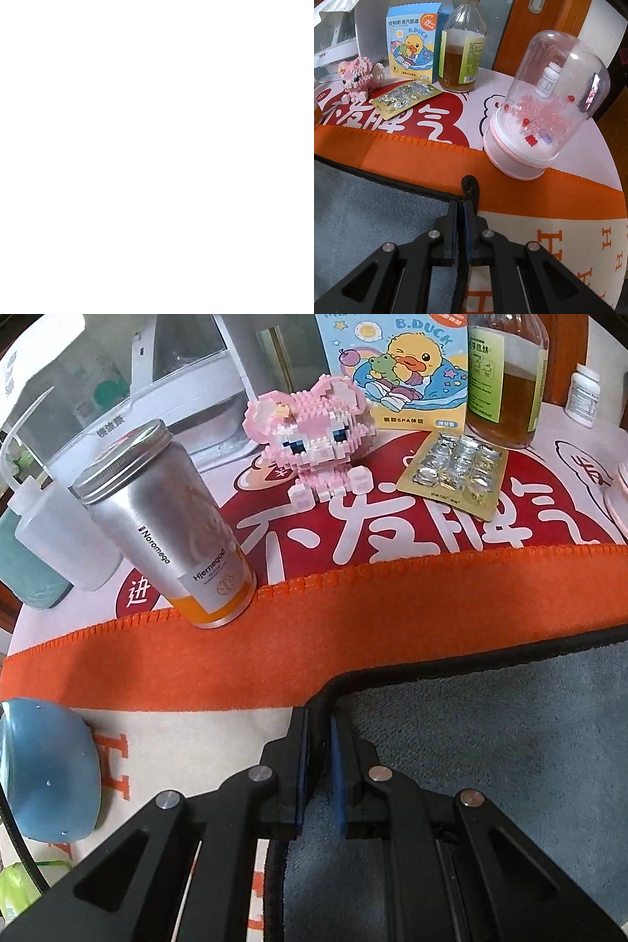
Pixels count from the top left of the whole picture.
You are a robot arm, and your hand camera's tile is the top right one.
Please tell me the depth of the point at x=422, y=135 as seen from the camera. Give it in cm.
19.3 cm
For this image, determine the depth of the point at x=349, y=118. Give it in cm.
18.3 cm
What's the distance to the point at x=417, y=86 from the camera position? Give it in cm.
24.2 cm
What depth would a depth sensor at the camera report for the towel at x=362, y=212? Give it in cm.
10.5 cm
Calculate the distance from the point at x=422, y=135 to the towel at x=362, y=212. Give it in cm.
12.5 cm
